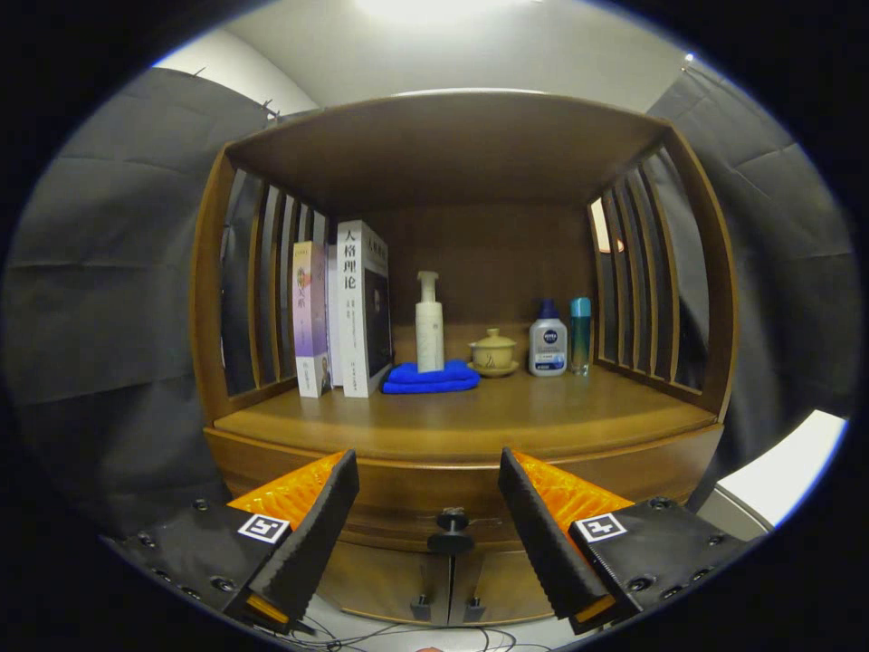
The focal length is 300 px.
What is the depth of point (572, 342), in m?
0.460
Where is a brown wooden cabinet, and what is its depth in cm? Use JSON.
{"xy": [463, 272], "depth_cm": 54.3}
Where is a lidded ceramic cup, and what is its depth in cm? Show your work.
Location: (493, 351)
Endpoints: (471, 352), (515, 352)
Apparent size = 515 - 471 = 44 px
Real size ≈ 7.1 cm
Distance from the camera = focal length · real size / apparent size = 300 · 7.1 / 44 = 48.4 cm
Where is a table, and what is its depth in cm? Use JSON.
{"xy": [472, 421], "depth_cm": 28.6}
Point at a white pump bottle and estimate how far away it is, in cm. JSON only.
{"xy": [429, 321], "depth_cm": 45.2}
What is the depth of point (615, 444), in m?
0.201
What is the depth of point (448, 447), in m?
0.228
